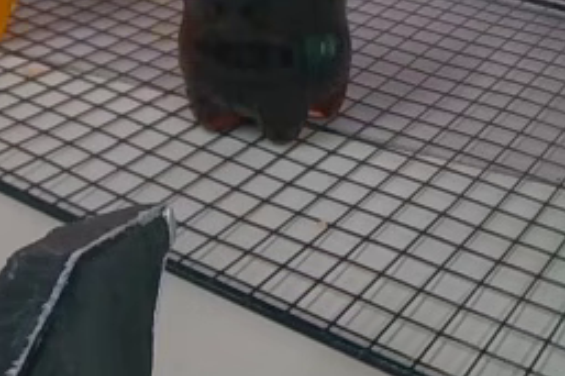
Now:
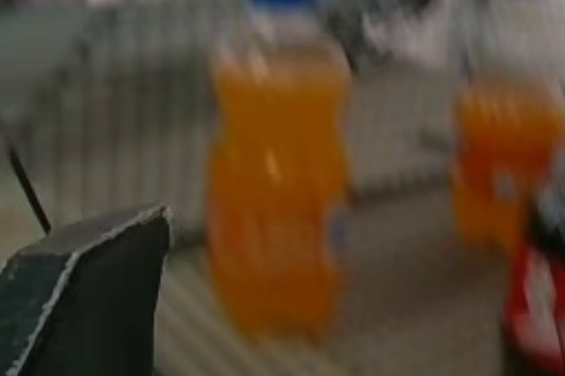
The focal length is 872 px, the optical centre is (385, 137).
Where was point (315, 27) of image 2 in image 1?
out of view
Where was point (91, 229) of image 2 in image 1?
on the gripper
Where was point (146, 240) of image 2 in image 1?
on the gripper
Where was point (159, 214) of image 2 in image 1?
on the gripper
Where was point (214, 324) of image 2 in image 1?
out of view
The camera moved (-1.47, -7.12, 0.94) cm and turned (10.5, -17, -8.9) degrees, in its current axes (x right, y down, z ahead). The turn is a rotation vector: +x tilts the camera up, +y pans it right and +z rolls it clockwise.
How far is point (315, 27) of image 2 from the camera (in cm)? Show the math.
Same point in image 1: out of view, so can't triangulate
Depth: about 36.9 cm
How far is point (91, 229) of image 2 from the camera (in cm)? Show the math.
Same point in image 1: it moves with the camera, so can't triangulate
Depth: about 8.9 cm
